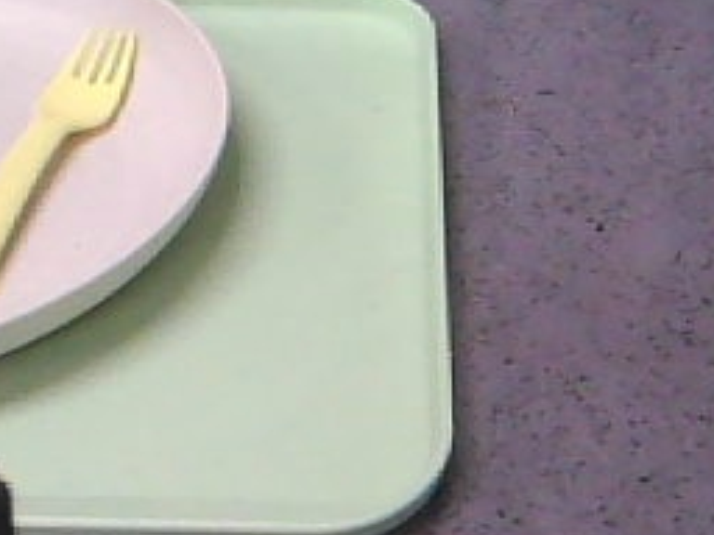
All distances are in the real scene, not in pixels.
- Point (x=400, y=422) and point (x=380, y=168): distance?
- around 11.4 cm
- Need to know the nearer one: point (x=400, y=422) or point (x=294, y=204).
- point (x=400, y=422)
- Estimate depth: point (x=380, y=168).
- around 45.1 cm
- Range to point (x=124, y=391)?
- around 37.2 cm
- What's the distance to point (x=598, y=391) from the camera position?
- around 37.8 cm
